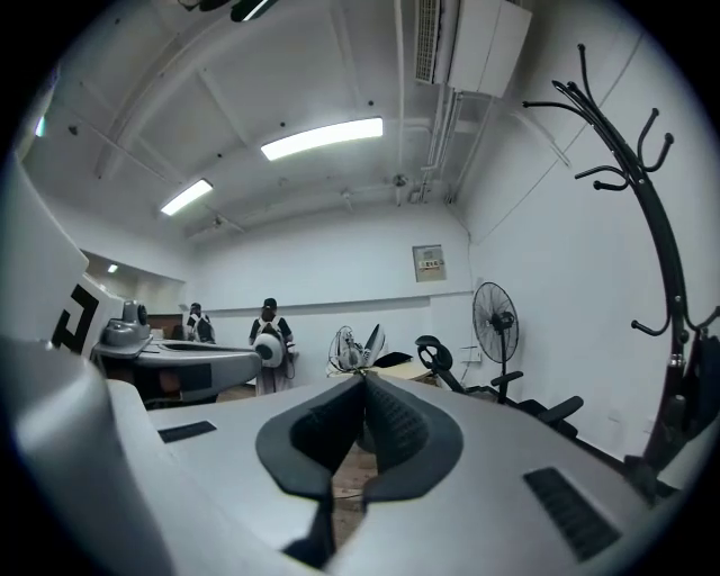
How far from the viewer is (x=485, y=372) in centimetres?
211.3

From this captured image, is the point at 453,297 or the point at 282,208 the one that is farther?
the point at 282,208

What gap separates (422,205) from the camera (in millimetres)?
2848

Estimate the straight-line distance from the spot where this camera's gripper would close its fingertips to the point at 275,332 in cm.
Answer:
216.6

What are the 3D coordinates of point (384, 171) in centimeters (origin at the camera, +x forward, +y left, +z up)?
(234.4, -35.9, 183.0)

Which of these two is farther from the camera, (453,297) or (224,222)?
(224,222)

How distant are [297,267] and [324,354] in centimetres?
158.4

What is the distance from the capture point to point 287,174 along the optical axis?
227.8 centimetres

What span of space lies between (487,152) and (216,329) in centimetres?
561.9

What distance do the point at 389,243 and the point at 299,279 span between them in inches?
65.44

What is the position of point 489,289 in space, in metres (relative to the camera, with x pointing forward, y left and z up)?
(1.586, -1.384, -0.006)

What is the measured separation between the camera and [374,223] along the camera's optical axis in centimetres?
289.1

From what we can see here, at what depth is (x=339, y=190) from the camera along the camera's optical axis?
2632 millimetres

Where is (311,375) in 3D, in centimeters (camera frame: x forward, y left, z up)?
(263.1, 83.7, -144.2)

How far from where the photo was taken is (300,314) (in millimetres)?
2838

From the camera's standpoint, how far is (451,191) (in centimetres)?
258.8

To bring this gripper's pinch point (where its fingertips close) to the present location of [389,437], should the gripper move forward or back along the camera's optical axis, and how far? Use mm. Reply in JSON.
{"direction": "back", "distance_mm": 33}

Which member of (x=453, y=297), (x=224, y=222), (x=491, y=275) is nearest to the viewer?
(x=491, y=275)

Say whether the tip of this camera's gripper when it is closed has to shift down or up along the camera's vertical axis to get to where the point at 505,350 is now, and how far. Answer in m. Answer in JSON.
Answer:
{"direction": "down", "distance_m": 0.588}

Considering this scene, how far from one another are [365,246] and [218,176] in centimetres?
274.8

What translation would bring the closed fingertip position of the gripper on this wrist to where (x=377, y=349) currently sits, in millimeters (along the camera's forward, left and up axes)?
(1507, -167, -535)

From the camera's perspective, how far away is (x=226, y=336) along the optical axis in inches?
114.43

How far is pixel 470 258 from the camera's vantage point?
2552 millimetres

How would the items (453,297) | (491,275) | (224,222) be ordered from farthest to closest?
(224,222), (453,297), (491,275)

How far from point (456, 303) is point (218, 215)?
469.5 centimetres

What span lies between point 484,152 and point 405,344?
3008mm
